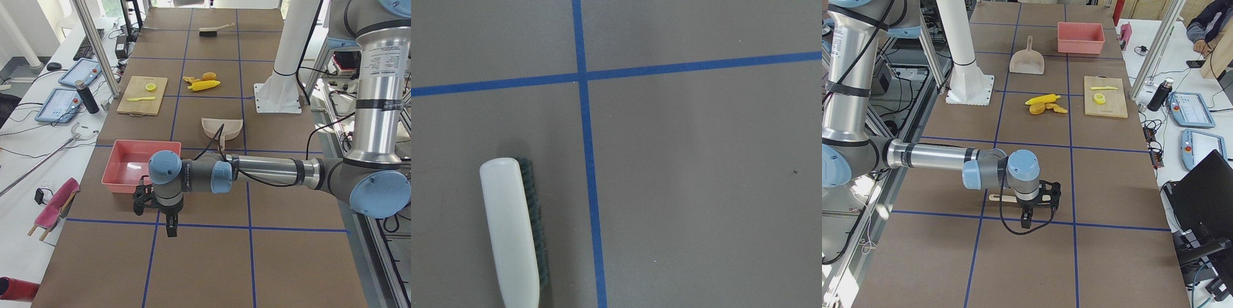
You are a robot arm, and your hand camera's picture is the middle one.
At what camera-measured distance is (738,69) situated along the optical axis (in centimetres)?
34.4

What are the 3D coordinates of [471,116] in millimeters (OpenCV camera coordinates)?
(-165, -42, 337)

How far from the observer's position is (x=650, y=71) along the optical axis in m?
0.34

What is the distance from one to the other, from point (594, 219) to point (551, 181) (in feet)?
0.21

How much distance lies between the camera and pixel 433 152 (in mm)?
335

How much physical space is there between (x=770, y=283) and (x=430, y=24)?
0.49 metres

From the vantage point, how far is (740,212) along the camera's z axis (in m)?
0.34

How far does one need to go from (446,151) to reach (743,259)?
1.165ft

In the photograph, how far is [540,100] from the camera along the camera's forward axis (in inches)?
13.34

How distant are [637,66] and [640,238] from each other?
0.645 feet

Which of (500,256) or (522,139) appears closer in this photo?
(500,256)

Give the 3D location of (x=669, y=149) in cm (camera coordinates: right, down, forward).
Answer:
(5.9, -0.4, 33.8)

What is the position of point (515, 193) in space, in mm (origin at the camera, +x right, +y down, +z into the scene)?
(-102, 40, 296)

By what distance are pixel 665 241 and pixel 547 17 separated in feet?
0.95

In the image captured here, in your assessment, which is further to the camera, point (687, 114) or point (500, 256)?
point (687, 114)

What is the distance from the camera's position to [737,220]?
334 millimetres

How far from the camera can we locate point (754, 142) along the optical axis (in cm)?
33.9

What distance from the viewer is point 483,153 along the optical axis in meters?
0.34

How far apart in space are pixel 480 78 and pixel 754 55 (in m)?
0.32

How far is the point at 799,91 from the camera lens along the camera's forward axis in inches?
13.51
